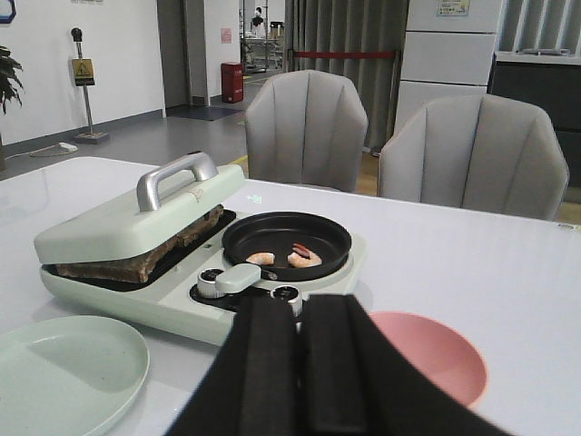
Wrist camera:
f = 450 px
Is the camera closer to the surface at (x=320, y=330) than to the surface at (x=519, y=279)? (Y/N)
Y.
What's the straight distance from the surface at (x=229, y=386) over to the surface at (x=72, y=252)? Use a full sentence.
distance from the surface at (x=229, y=386) to the surface at (x=72, y=252) is roughly 18.4in
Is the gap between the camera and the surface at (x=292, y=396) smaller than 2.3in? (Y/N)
N.
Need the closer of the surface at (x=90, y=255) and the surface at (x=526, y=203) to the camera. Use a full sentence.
The surface at (x=90, y=255) and the surface at (x=526, y=203) differ in depth, and the closer of them is the surface at (x=90, y=255).
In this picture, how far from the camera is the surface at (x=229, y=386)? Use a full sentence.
The camera sees the surface at (x=229, y=386) at a depth of 3.0in.
